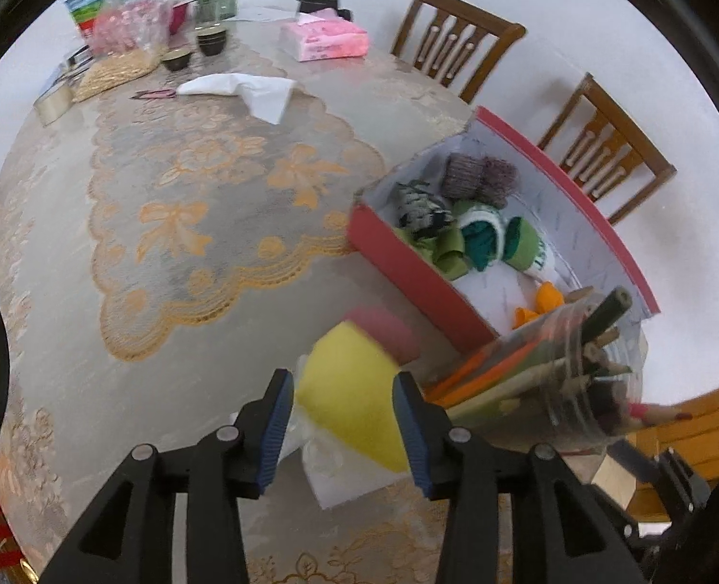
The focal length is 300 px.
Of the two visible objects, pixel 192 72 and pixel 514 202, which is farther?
pixel 192 72

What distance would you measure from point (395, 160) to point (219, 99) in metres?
0.247

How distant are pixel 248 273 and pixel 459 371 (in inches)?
6.22

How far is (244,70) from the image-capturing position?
1.113 ft

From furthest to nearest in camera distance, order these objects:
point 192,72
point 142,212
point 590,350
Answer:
1. point 192,72
2. point 142,212
3. point 590,350

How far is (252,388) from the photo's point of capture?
0.564 ft

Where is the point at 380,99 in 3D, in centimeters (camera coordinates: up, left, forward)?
(27.0, -3.3, 34.8)

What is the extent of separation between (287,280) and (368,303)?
0.061 meters

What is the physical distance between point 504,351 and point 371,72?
47.9cm

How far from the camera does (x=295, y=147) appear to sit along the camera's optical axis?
0.270m

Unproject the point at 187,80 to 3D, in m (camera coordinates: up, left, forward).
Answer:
(0.339, 0.261, 0.311)

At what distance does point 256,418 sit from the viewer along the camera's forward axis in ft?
0.271

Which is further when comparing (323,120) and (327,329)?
(323,120)

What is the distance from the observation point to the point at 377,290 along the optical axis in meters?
0.220

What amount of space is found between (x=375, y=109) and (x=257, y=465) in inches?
15.53

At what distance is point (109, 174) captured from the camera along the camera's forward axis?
215 mm

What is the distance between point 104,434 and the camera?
0.422ft

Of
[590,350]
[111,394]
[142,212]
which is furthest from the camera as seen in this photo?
[142,212]

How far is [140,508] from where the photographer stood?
0.124 feet

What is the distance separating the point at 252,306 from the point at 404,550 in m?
0.207

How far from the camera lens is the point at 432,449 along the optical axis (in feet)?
0.234

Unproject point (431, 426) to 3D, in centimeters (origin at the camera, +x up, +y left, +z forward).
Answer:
(-4.1, -2.2, 8.1)

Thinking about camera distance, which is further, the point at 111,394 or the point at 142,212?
the point at 142,212
